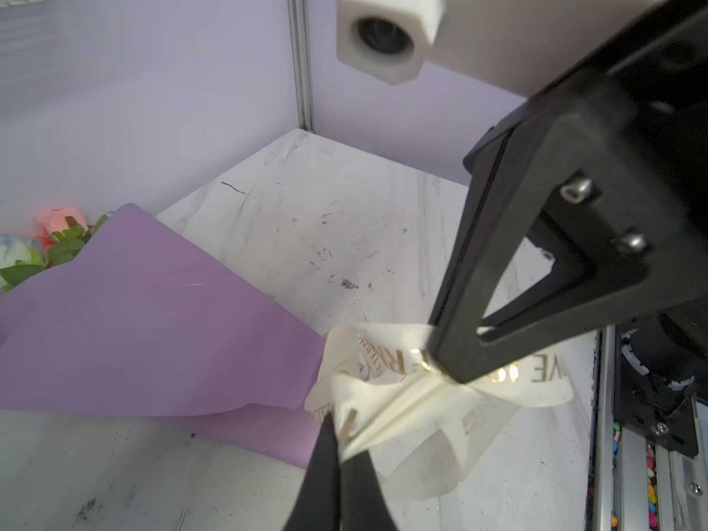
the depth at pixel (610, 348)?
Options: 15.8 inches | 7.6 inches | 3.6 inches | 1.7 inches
15.8 inches
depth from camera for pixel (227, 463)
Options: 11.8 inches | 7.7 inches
11.8 inches
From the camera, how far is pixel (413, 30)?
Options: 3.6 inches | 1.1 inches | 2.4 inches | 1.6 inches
3.6 inches
